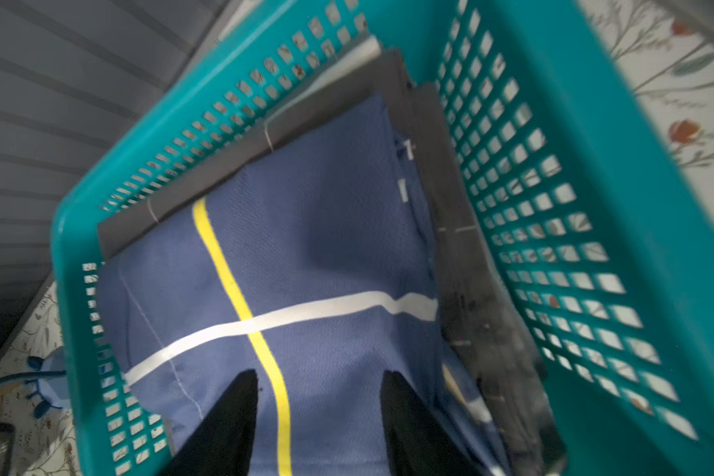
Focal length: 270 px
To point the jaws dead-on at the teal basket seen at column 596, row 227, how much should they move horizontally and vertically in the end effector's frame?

Right 3.5 inches, up 2.0 inches.

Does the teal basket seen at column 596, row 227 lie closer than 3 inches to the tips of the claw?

Nope.

